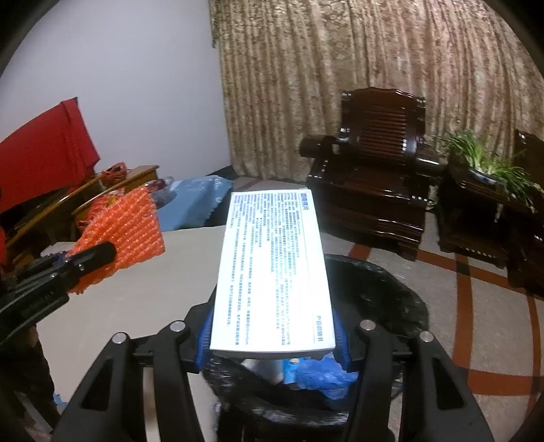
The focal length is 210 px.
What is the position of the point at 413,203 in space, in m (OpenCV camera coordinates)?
(0.746, -0.148, 0.921)

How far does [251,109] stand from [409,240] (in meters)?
2.111

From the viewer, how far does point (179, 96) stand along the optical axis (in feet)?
5.845

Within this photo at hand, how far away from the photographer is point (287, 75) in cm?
170.4

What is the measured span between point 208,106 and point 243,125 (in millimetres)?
521

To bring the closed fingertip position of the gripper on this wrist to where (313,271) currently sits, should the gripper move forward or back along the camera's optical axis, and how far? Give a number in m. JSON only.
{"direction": "back", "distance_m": 0.031}

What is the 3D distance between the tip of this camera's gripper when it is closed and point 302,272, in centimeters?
3.8

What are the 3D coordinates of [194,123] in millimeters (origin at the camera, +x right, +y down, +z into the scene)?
(-896, -1253, 2078)

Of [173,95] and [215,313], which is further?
[173,95]

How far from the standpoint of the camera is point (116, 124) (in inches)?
52.95

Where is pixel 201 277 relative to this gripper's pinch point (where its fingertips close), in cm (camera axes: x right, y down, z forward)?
(-15.9, 6.7, 31.5)

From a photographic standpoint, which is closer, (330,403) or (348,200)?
(330,403)

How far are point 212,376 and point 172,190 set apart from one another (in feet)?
3.278

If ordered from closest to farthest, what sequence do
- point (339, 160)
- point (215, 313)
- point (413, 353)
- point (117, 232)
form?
point (413, 353), point (215, 313), point (117, 232), point (339, 160)

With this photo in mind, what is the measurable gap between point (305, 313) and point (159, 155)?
2289mm

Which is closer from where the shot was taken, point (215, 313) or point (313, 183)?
point (215, 313)

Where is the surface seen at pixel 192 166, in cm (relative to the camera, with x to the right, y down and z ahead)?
(-93.1, -75.9, 224.1)

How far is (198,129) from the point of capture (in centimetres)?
214.1

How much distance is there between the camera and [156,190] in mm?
808

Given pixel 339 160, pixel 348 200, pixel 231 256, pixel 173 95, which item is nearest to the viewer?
pixel 231 256

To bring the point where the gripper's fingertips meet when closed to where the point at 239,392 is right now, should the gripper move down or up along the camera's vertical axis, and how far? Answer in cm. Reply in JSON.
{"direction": "down", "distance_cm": 15.3}

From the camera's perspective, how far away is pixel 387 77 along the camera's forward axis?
116.1 cm

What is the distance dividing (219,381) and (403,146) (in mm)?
1700

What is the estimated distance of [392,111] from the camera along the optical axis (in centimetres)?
122.8

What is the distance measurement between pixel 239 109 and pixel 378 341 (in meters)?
2.679

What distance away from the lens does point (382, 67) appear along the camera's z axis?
113.1 cm

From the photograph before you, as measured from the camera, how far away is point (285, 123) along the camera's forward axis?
201.6 centimetres
